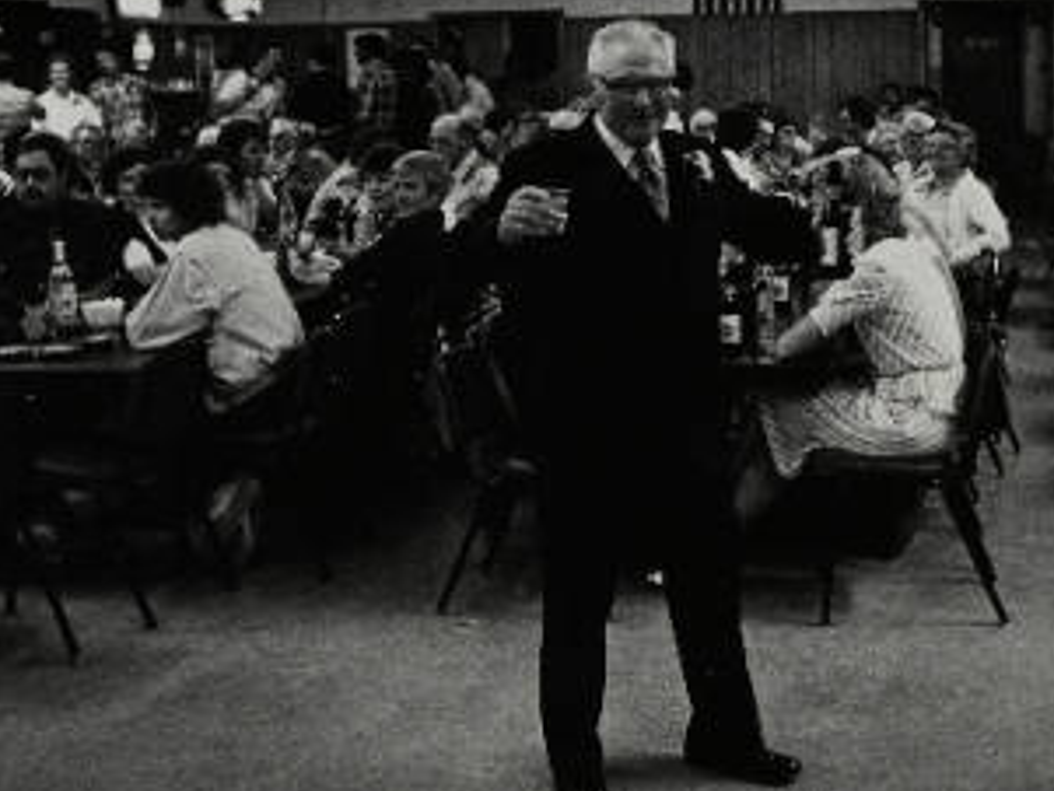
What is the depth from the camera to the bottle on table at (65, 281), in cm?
569.1
